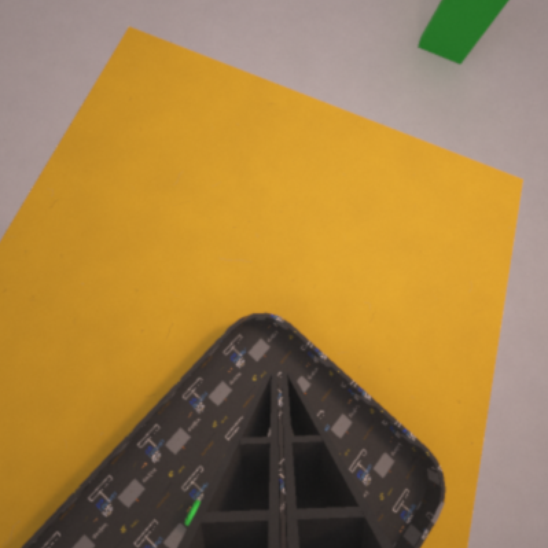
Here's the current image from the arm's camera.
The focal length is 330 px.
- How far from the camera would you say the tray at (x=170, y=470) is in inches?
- The camera is 11.2 in from the tray at (x=170, y=470).
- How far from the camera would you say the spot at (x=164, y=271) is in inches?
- The camera is 13.0 in from the spot at (x=164, y=271).
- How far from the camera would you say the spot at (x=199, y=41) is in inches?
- The camera is 60.2 in from the spot at (x=199, y=41).
